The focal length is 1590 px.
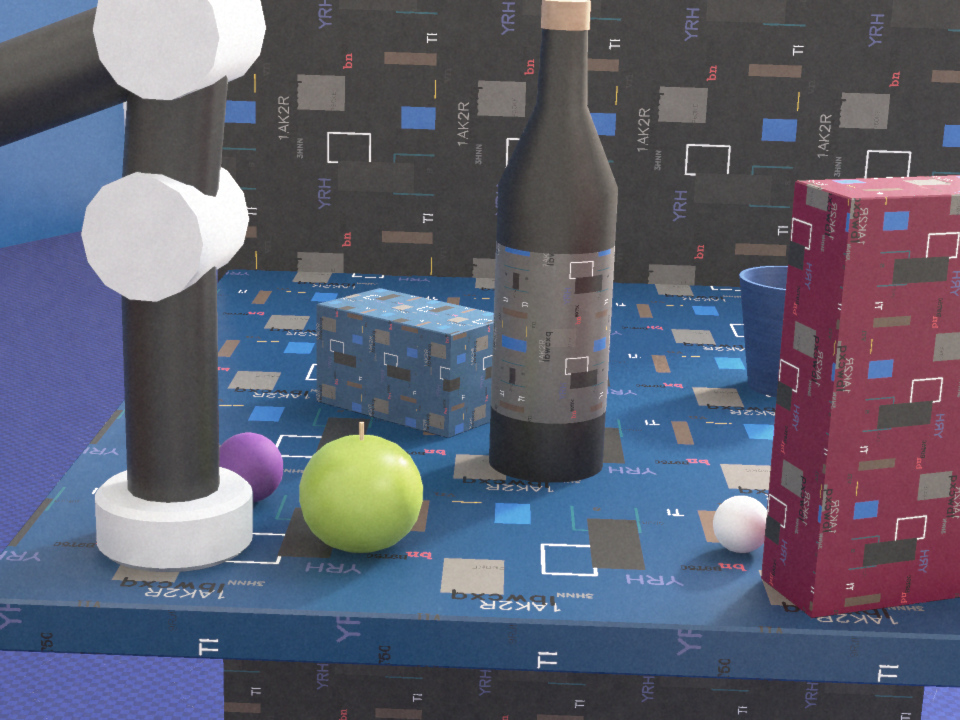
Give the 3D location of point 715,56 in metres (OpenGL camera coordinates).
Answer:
(0.224, 0.289, -1.513)

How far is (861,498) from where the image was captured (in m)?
0.824

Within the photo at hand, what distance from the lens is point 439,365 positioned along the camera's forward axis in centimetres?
109.0

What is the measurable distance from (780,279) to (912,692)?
64.0 cm

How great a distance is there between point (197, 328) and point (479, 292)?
2.245 feet

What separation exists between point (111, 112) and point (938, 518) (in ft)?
15.442

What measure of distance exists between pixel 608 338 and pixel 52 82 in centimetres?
38.8

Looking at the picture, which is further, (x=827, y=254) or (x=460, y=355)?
(x=460, y=355)

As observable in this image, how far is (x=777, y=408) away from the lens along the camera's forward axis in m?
0.852

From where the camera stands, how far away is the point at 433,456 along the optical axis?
1.062 meters

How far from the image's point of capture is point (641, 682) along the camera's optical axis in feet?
5.560

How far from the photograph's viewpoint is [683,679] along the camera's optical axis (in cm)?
169.2

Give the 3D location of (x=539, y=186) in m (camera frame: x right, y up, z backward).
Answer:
(0.036, 0.106, -0.973)

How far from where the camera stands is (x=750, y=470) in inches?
41.53

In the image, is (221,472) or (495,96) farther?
(495,96)

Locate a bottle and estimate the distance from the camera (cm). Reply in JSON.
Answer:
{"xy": [554, 273], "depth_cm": 98.3}

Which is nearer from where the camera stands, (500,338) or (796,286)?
(796,286)

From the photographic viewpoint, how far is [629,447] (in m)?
1.093
